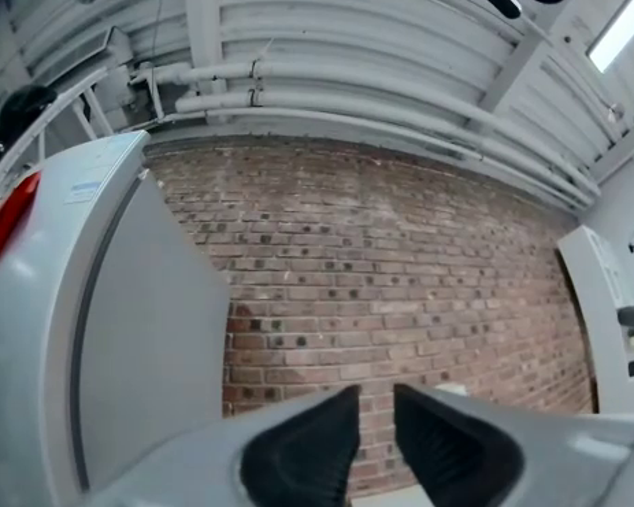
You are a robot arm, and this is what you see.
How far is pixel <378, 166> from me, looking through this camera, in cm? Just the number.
114.3

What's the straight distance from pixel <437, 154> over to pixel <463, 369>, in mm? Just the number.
1437

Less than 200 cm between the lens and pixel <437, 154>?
yes

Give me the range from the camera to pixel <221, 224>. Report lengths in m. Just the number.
0.904

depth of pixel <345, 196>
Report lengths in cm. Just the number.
100.3

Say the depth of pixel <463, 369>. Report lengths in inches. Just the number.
23.5

